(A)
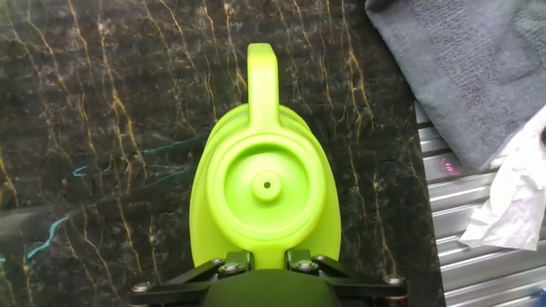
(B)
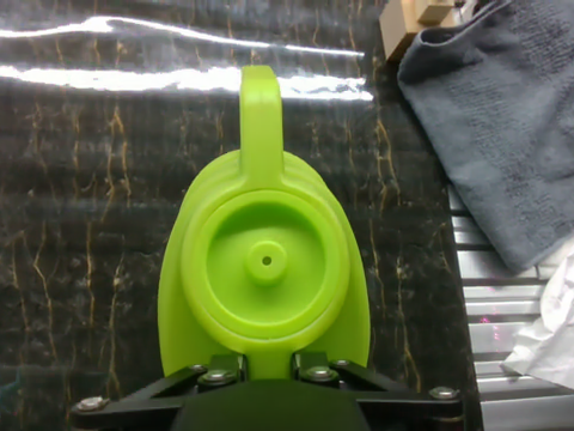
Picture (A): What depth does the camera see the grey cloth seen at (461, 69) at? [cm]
49.6
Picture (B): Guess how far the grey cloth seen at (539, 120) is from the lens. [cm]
64.9
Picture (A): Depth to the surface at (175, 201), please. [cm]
47.6
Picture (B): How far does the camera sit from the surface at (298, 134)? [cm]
60.7
